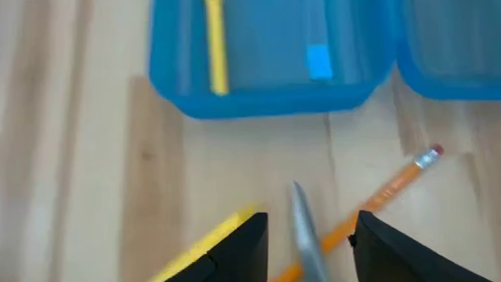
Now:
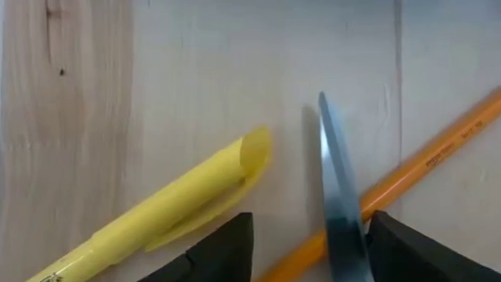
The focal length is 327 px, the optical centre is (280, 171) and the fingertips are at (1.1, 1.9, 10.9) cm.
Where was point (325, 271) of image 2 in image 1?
out of view
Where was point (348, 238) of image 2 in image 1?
[314, 262]
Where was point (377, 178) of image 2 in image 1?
[329, 228]
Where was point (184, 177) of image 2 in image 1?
[212, 232]
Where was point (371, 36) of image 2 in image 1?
[313, 147]
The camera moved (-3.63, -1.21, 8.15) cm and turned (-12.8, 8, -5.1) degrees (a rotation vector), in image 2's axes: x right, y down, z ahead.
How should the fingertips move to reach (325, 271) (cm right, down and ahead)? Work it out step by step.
Same point in image 1: out of view, so can't triangulate
Depth by eye ≈ 11.2 cm
Right of the camera = (x − centre x) × depth ÷ focal length = (325 − 280) × 11.2 ÷ 327 = 1.5 cm
Down from the camera = (y − centre y) × depth ÷ focal length = (271 − 171) × 11.2 ÷ 327 = 3.4 cm
Offset = (right, down, depth) − fingertips = (1.5, 3.4, 11.2) − (1.1, 1.9, 10.9) = (0.4, 1.5, 0.3) cm
If I closed now, would that point be between the fingertips? maybe
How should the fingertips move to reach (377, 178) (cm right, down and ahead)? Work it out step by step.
Same point in image 1: (329, 228)
Lens distortion: small
Corrected for the turn = (329, 228) rotated by (12.8, -8, 5.1) degrees = (281, 156)
Shift in x = 281 − 377 = -96 px
Pixels from centre = 281 − 280 = 1 px
Depth = (focal length × move right − pixels from centre × move ahead) ÷ shift = (327 × (-3.63) − 1 × 8.15) ÷ (-96) = (-1187.01 − 8.15) ÷ (-96) = -1195.16 ÷ (-96) = 12.4 cm
Right of the camera = (x − centre x) × depth ÷ focal length = (377 − 280) × 12.4 ÷ 327 = 3.7 cm
Down from the camera = (y − centre y) × depth ÷ focal length = (178 − 171) × 12.4 ÷ 327 = 0.3 cm
Offset = (right, down, depth) − fingertips = (3.7, 0.3, 12.4) − (1.1, 1.9, 10.9) = (2.6, -1.6, 1.5) cm
If I closed now, would that point be between the fingertips? no
